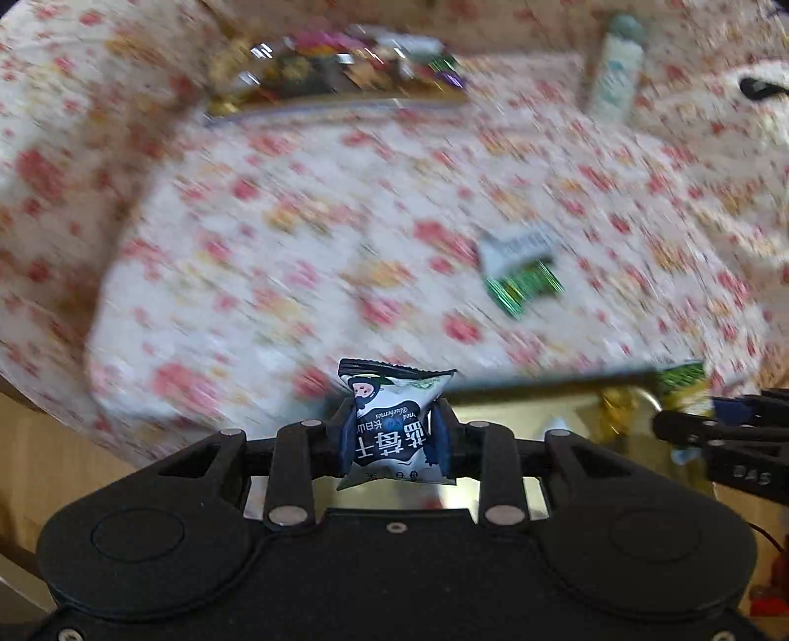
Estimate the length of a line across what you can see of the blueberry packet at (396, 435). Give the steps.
Physical span ≈ 4.4 cm
Edges: (396, 365), (396, 479)
Apparent span = 479 - 365 = 114 px
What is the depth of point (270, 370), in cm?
22.9
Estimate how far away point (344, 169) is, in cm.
32.3
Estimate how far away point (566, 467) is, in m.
0.074
